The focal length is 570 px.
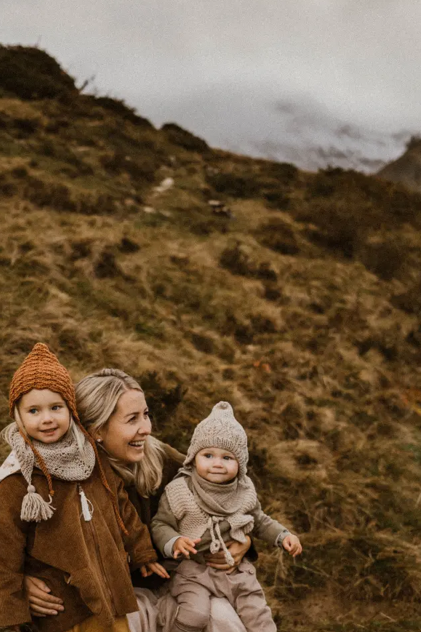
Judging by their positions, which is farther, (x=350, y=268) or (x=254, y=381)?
(x=350, y=268)

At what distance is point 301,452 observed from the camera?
5.79 meters

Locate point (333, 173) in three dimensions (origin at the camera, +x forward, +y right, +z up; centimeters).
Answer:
(1759, 365, 420)

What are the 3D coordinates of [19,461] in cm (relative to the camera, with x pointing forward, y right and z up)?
(220, -77, -58)

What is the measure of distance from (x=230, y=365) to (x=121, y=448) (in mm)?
4722

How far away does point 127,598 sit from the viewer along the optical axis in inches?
91.0

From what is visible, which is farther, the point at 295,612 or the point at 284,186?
the point at 284,186

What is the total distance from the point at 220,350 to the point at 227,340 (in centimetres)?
33

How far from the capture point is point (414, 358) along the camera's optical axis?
916 centimetres

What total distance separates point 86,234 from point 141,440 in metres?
7.24

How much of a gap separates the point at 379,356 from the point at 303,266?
2979mm

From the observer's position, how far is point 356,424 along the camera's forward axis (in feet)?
22.6

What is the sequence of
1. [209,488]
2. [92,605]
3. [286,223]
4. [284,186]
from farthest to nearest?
[284,186] → [286,223] → [209,488] → [92,605]

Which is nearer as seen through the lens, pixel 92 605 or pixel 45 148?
pixel 92 605

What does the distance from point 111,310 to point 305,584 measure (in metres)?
4.45

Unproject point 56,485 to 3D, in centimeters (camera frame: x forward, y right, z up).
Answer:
(228, -64, -70)

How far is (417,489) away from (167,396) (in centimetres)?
276

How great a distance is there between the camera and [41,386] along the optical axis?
7.31 feet

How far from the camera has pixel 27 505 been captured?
2.13m

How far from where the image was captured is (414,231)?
14.6 metres

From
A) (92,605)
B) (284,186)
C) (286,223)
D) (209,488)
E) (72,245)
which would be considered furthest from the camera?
(284,186)

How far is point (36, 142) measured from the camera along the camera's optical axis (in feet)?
46.4

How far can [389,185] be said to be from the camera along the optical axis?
17326mm
